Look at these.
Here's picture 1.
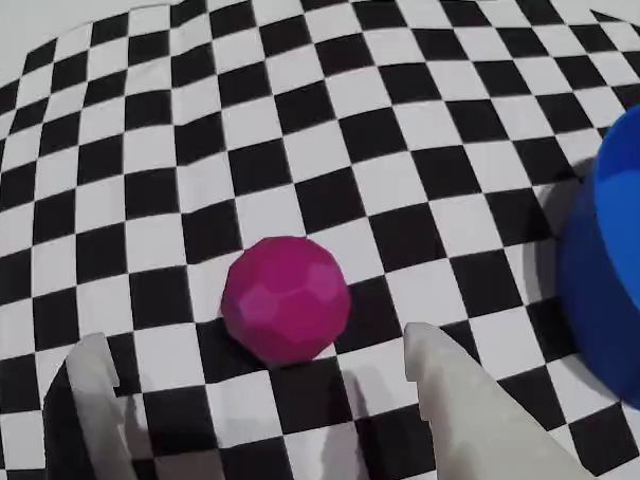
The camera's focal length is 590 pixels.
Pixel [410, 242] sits eighteen centimetres from the camera.
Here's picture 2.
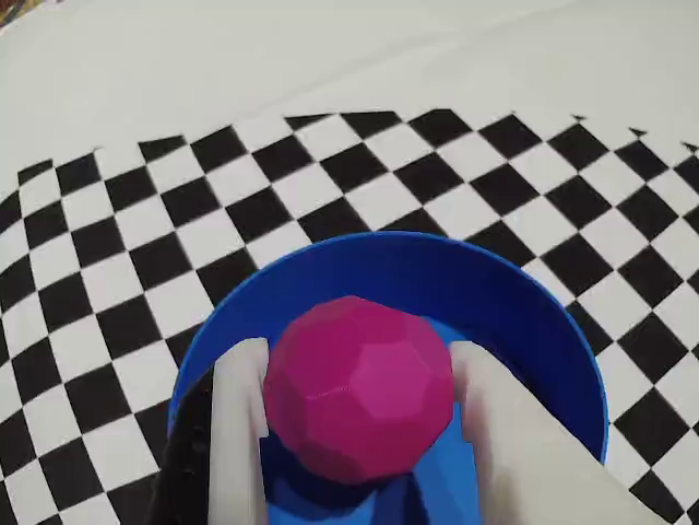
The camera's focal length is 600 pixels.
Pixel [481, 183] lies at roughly twenty-two centimetres from the camera.
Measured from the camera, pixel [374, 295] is eighteen centimetres away.
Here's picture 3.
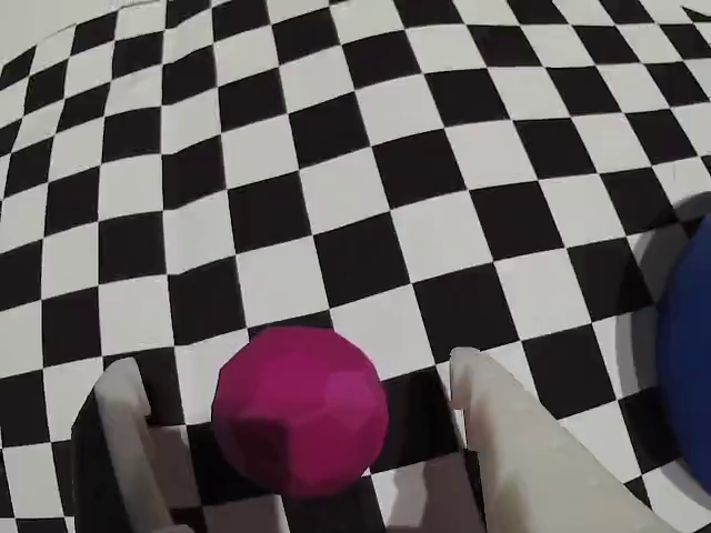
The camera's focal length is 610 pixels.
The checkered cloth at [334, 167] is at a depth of sixteen centimetres.
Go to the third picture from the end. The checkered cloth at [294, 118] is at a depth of twenty centimetres.
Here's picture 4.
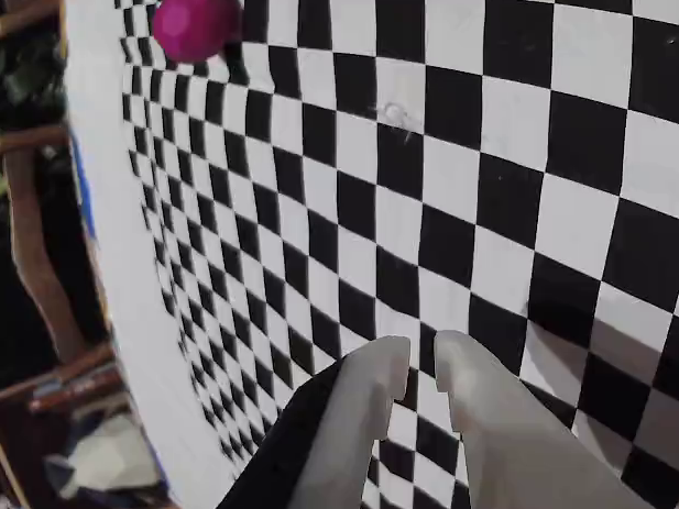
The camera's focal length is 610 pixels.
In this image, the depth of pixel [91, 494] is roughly one hundred thirty-three centimetres.
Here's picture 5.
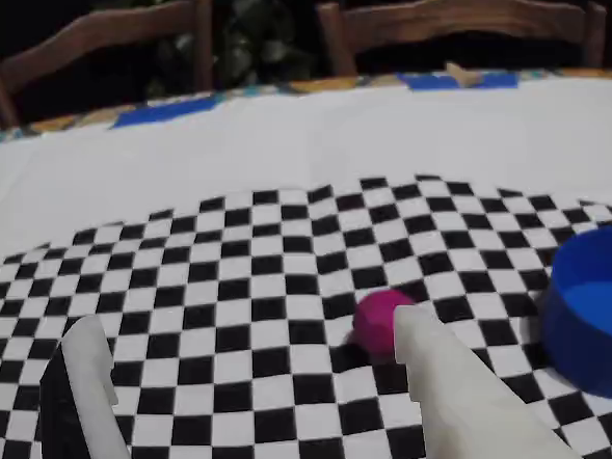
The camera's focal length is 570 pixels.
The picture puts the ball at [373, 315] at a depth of twenty-seven centimetres.
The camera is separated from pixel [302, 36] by one hundred six centimetres.
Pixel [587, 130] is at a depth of forty-eight centimetres.
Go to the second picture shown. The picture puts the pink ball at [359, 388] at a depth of ten centimetres.
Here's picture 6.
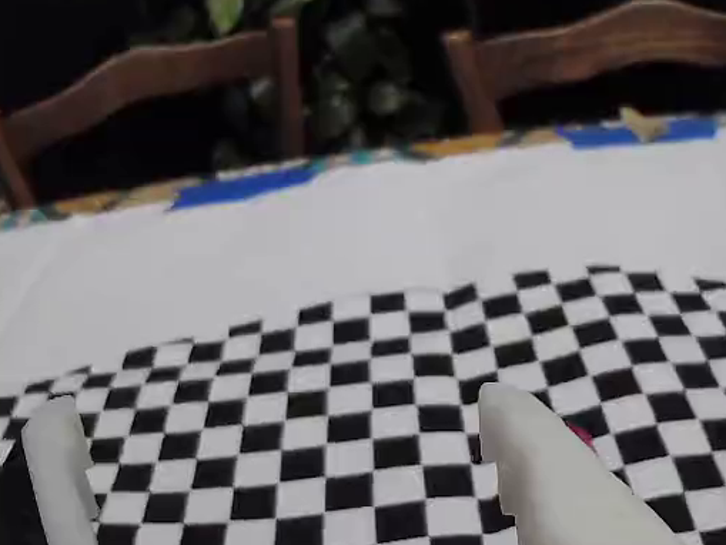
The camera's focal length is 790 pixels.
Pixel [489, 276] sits forty-four centimetres from the camera.
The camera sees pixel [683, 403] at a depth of thirty-one centimetres.
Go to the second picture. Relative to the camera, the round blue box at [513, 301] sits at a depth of fifteen centimetres.
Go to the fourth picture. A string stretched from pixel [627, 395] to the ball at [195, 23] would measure nineteen centimetres.
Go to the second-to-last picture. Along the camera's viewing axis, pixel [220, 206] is forty-two centimetres out.
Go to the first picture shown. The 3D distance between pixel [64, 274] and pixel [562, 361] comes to seventeen centimetres.
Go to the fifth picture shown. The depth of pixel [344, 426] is twenty-five centimetres.
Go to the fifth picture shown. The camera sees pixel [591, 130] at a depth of forty-nine centimetres.
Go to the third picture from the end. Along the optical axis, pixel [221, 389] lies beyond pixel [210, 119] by eleven centimetres.
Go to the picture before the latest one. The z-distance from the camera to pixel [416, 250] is thirty-five centimetres.
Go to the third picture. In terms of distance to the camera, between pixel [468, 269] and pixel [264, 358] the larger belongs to pixel [468, 269].
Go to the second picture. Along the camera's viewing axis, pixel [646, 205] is twenty-one centimetres out.
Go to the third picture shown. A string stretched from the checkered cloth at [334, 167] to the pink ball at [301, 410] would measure eight centimetres.
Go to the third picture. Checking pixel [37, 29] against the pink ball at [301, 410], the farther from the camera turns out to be pixel [37, 29].
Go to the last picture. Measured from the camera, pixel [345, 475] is thirty-two centimetres away.
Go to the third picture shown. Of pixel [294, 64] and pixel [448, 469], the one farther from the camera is pixel [294, 64].
